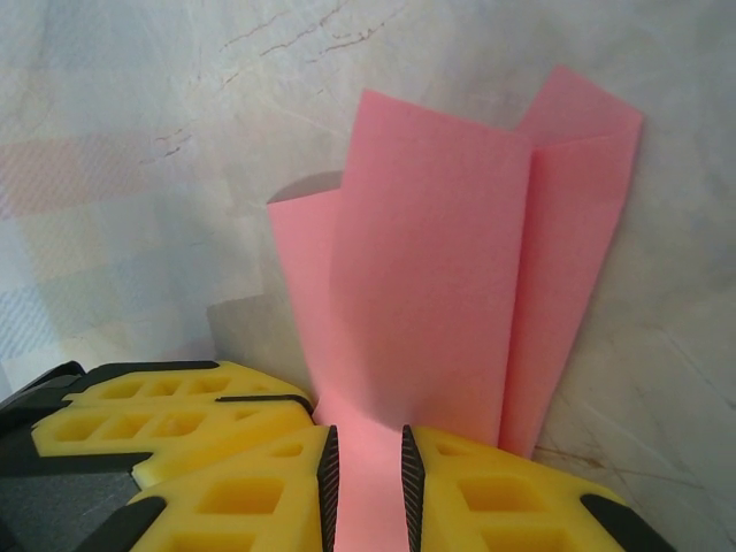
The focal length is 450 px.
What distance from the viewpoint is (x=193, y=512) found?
60 mm

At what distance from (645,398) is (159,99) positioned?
133 mm

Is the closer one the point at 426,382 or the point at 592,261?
the point at 592,261

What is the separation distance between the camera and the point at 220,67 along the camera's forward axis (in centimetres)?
10.4

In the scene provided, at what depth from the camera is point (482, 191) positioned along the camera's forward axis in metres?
0.07

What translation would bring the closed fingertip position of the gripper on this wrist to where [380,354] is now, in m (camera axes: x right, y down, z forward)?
(0.002, -0.019, 0.002)

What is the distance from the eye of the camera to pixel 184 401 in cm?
11.5

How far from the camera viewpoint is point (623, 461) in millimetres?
70

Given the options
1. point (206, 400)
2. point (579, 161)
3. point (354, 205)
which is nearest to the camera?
point (579, 161)

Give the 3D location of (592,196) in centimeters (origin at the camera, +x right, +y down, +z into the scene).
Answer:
(3.1, -1.1, 6.1)

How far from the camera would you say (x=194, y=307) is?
0.15 meters

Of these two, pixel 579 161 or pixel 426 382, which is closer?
pixel 579 161

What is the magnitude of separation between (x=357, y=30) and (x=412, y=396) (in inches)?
2.73

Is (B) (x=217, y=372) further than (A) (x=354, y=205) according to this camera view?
Yes

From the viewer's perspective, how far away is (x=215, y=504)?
0.221 ft

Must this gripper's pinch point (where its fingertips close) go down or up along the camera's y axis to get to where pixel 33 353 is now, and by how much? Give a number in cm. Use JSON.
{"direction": "down", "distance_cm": 2.8}

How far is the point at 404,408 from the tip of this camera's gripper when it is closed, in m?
0.01

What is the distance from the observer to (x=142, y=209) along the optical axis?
0.503 ft

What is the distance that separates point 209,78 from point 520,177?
0.262 feet

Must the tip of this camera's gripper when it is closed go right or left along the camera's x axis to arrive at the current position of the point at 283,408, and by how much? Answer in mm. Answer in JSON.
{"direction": "left", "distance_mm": 21}

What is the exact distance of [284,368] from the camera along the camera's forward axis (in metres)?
0.13

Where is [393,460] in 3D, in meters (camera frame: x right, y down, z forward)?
(0.007, 0.042, 0.102)

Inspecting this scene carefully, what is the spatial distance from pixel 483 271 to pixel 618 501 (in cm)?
3.7

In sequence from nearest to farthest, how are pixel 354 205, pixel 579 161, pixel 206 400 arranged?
pixel 579 161, pixel 354 205, pixel 206 400

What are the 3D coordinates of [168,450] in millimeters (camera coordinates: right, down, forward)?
(-41, 36, 95)

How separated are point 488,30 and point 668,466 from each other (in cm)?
6.9

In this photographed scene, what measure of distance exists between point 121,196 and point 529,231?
0.15 m
